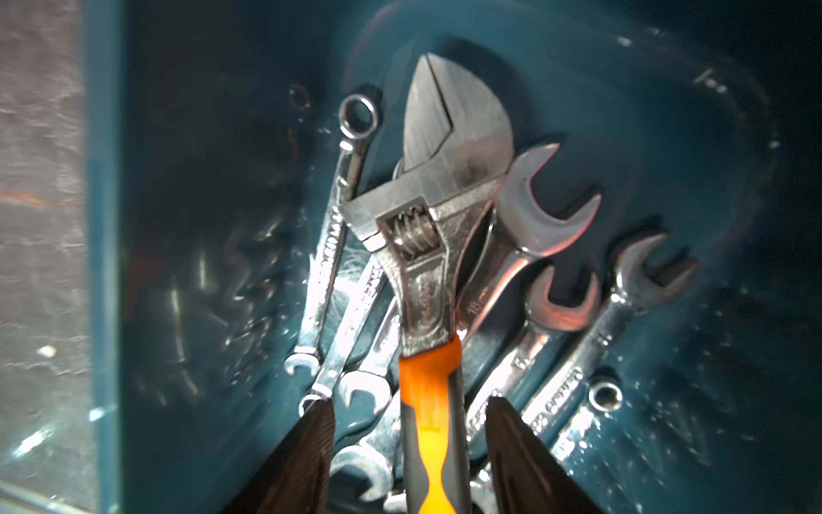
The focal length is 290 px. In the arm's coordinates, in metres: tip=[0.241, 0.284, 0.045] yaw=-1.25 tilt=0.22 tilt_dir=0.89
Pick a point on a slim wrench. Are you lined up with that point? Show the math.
Slim wrench: pixel (355, 140)
Spot straight below the gripper: (408, 418)
Offset right in the picture: about -0.022 m
Offset up in the picture: about 0.082 m
Picture right, in the arm's axes = (cos(yaw), sin(yaw)) = (cos(-1.25), sin(-1.25)) = (0.315, -0.949)
Picture up, in the arm's axes = (-sin(yaw), cos(yaw)) = (0.949, 0.315)
Move = offset right * picture right + offset up * picture up = -0.022 * (0.315, -0.949) + 0.082 * (0.949, 0.315) = (0.071, 0.047) m
Goal = tip + move = (0.241, 0.284) + (0.071, 0.047) = (0.312, 0.331) m
Distance to move = sqrt(0.071^2 + 0.047^2) = 0.085 m
Lined up (within 0.02 m)? 0.085 >= 0.02, so no
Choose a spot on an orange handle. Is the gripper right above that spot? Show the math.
Orange handle: pixel (435, 470)
Spot straight below the gripper: (408, 418)
Offset right in the picture: about 0.010 m
Offset up in the picture: about -0.014 m
Picture right, in the arm's axes = (cos(yaw), sin(yaw)) = (cos(-1.25), sin(-1.25)) = (0.315, -0.949)
Picture up, in the arm's axes = (-sin(yaw), cos(yaw)) = (0.949, 0.315)
Move = offset right * picture right + offset up * picture up = 0.010 * (0.315, -0.949) + (-0.014) * (0.949, 0.315) = (-0.010, -0.014) m
Goal = tip + move = (0.241, 0.284) + (-0.010, -0.014) = (0.231, 0.270) m
Distance to move = sqrt((-0.010)^2 + (-0.014)^2) = 0.017 m
Lined up (within 0.02 m)? 0.017 < 0.02, so yes
